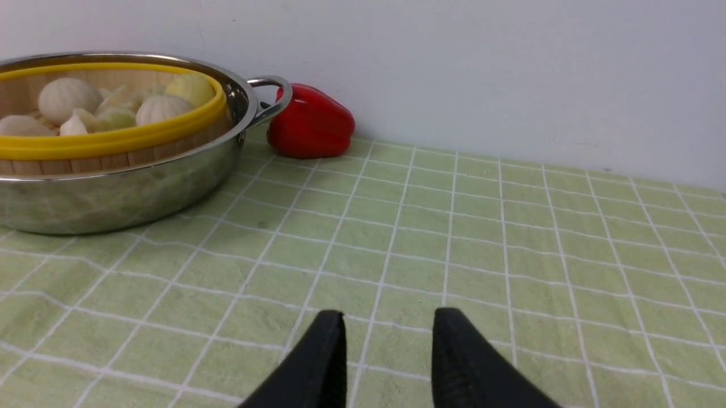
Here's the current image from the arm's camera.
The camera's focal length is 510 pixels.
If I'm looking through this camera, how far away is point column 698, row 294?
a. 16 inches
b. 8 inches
a.
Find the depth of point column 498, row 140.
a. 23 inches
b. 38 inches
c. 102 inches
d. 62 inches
a.
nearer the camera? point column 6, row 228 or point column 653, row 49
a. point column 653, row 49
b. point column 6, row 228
b.
